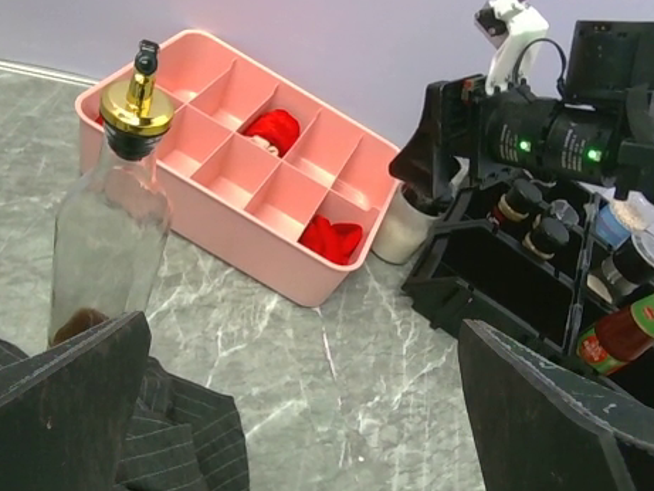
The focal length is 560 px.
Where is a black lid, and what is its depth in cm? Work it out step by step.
Pixel: (548, 237)
Edges: (536, 249), (562, 223)
Size in the image = √((562 − 536)² + (249 − 223)²) = 37 px
True size ≈ 4.5 cm
Distance from the camera = focal length × true size ÷ size in the image = 560 × 4.5 ÷ 37 = 68.1 cm
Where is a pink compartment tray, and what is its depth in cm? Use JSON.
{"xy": [251, 224], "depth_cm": 50.9}
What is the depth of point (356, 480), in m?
0.479
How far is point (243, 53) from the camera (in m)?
0.683
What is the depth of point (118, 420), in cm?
12.9
